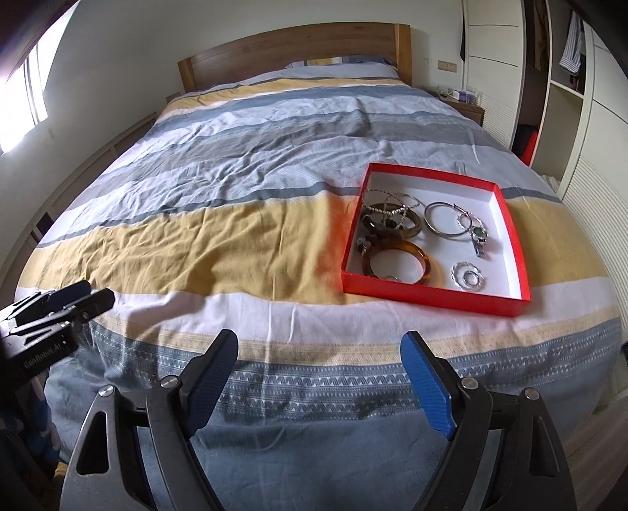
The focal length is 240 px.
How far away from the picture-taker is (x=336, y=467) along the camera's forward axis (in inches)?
5.23

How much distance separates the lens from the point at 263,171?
16.94 inches

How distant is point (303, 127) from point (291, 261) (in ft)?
1.485

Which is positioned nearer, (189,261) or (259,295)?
(259,295)

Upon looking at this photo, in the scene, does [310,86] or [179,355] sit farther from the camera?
[310,86]

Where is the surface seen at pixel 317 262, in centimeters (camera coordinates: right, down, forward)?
(-0.2, -0.6, 27.2)

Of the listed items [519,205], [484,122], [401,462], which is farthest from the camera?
[484,122]

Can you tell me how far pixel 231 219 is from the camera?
1.116 feet

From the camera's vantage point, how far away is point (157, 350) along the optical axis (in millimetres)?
216

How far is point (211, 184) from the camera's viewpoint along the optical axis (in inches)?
16.81

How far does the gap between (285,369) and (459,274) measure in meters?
0.211

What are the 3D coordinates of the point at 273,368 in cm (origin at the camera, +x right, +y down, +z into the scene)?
(-4.1, 9.0, 20.1)

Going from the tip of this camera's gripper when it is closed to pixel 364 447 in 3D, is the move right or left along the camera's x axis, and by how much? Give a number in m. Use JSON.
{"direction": "right", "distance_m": 0.032}

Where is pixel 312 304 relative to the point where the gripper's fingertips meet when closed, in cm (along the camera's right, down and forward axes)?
(-0.8, 0.0, 11.4)

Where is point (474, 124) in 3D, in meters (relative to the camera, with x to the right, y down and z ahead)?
(0.486, -0.451, 0.545)

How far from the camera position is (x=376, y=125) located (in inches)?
20.89

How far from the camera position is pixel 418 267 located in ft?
0.847

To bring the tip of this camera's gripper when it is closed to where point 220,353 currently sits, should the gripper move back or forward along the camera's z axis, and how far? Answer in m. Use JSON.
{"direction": "back", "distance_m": 0.041}

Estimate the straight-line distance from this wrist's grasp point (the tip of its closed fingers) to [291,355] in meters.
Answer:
0.090

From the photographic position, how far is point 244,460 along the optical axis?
144mm

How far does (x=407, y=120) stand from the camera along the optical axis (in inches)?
22.01

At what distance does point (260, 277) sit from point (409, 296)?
16.0 cm

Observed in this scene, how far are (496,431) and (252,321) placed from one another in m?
0.245

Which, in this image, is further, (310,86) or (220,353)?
(310,86)

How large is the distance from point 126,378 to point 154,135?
1.388m

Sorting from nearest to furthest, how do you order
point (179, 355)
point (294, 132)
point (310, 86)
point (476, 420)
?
point (476, 420) → point (179, 355) → point (294, 132) → point (310, 86)

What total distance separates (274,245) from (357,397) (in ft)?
0.652
